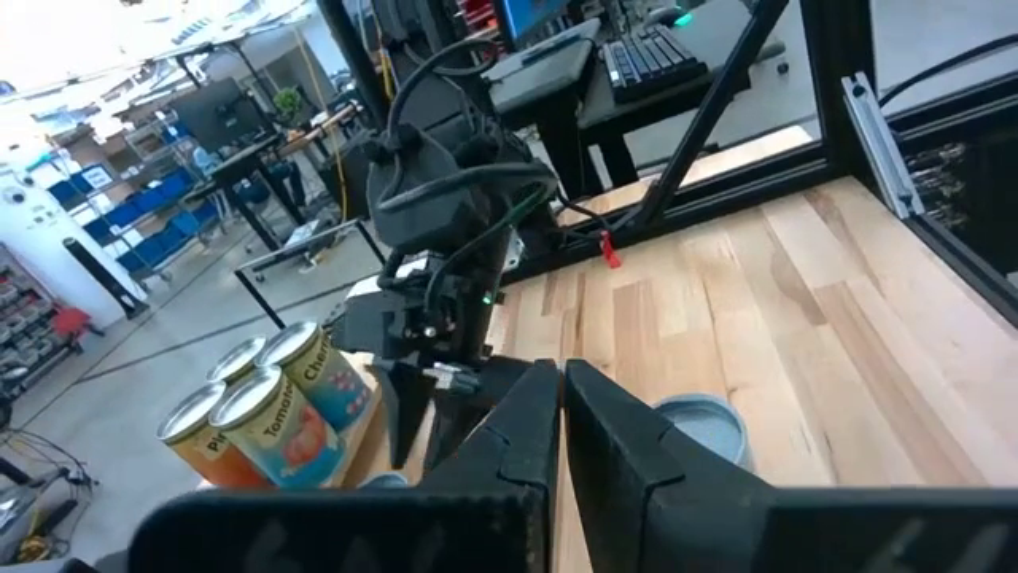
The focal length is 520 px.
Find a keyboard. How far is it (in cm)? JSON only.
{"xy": [644, 56], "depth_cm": 98.4}
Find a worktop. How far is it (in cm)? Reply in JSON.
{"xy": [827, 320], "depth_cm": 41.4}
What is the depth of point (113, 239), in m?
4.889
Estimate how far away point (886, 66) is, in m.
2.672
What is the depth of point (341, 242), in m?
4.319
